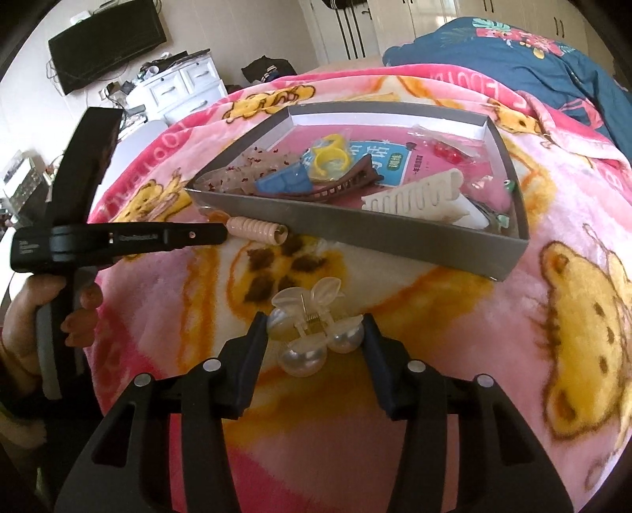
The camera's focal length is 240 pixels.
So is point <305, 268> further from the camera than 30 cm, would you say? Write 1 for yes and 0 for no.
0
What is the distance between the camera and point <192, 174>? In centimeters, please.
33.2 cm
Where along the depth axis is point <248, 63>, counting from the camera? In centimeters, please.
165.9 cm
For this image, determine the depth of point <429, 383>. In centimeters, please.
6.3 cm
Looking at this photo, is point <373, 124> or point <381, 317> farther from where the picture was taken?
point <373, 124>
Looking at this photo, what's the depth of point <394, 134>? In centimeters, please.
26.7 cm
